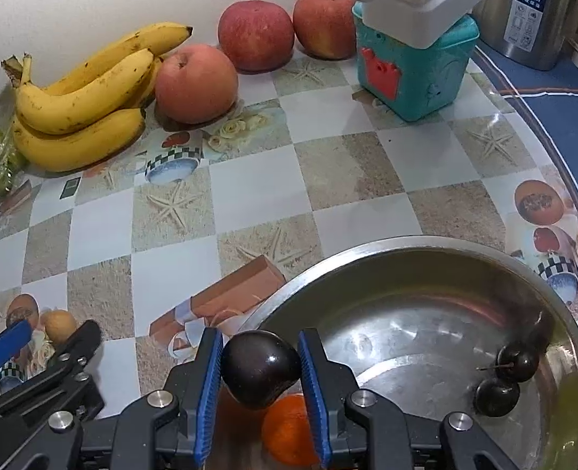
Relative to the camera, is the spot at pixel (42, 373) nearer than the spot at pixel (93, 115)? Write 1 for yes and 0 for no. 1
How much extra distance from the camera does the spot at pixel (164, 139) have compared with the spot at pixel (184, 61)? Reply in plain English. About 37 millimeters.
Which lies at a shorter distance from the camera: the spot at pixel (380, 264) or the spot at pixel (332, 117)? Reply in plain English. Looks like the spot at pixel (380, 264).
